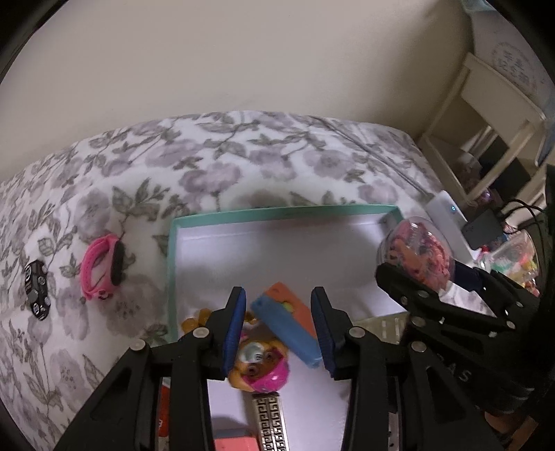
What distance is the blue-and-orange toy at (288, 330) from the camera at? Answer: It's 13.4 cm away.
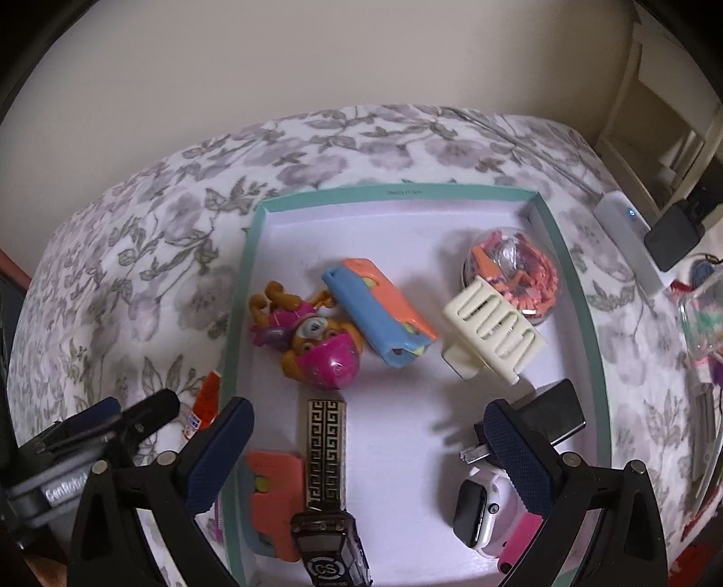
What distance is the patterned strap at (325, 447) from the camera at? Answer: It's 13.9 cm away.
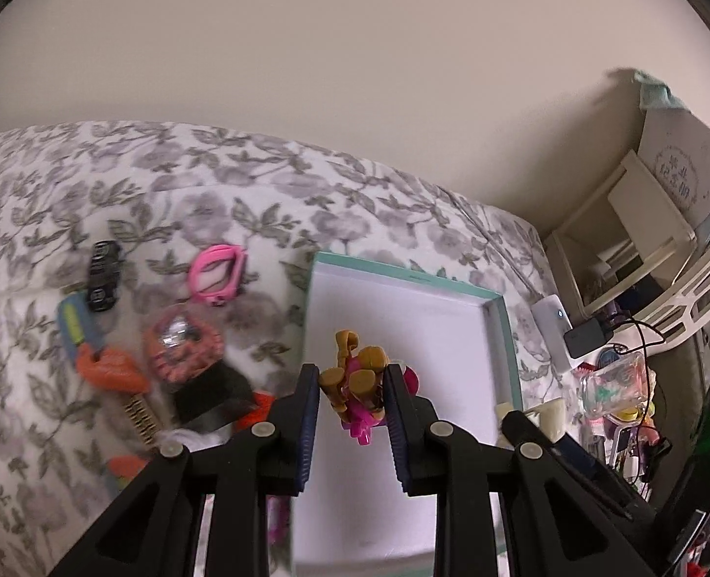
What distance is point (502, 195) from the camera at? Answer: It's 51.2 cm away.
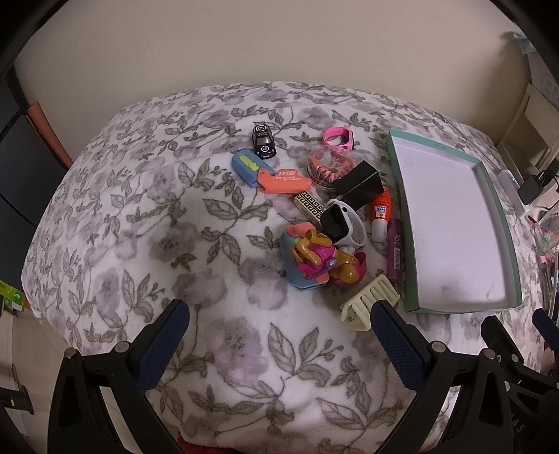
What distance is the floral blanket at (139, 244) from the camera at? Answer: It's 26.1 cm away.
